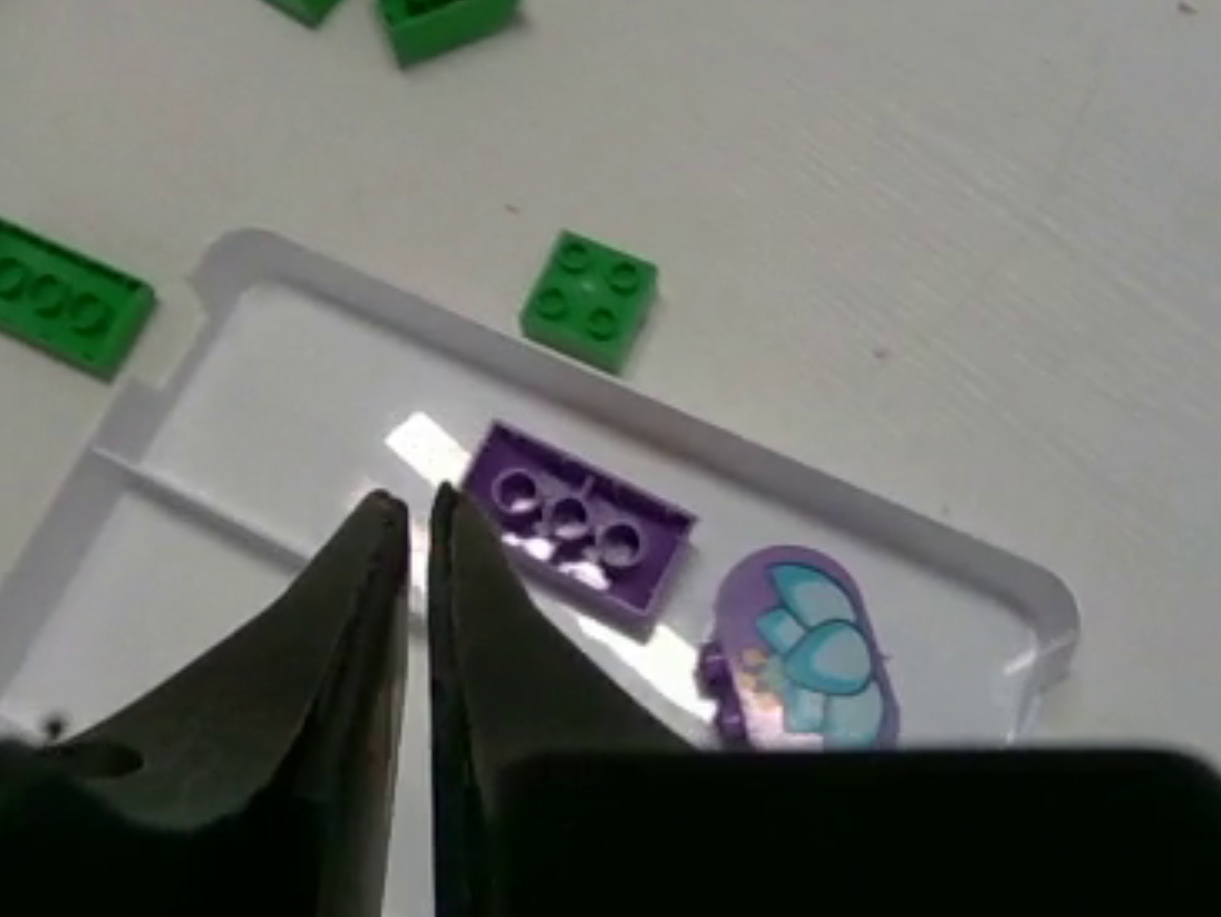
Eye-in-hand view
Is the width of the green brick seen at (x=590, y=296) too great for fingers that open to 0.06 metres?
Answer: Nope.
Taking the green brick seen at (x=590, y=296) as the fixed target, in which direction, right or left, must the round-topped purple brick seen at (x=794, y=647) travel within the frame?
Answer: Left.
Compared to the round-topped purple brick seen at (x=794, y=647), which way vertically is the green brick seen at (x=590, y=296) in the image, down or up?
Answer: Up.
